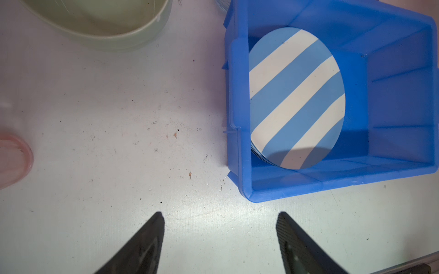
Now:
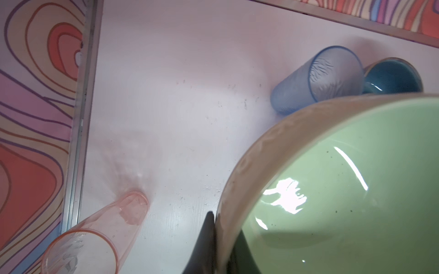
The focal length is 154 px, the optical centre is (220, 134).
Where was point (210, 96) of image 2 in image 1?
out of view
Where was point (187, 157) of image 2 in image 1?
[96, 74]
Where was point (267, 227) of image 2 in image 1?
out of view
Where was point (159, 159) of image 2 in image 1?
[43, 77]
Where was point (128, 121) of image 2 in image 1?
out of view
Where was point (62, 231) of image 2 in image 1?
out of view
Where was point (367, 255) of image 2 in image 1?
out of view
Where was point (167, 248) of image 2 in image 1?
[78, 221]
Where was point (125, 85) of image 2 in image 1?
out of view
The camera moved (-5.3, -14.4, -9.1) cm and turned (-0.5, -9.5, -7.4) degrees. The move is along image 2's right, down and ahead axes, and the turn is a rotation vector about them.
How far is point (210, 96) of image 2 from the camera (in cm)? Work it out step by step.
Same point in image 1: out of view, so can't triangulate
Depth by eye ≈ 32.7 cm
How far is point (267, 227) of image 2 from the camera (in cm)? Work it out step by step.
Same point in image 1: out of view, so can't triangulate
Depth by eye ≈ 13.0 cm
